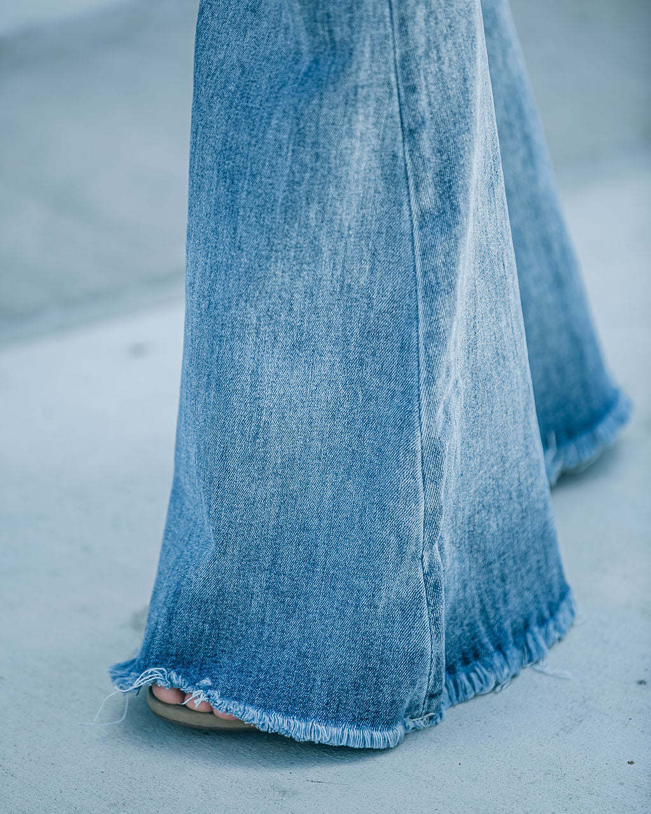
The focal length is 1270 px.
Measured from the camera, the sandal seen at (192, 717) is 33 in away.
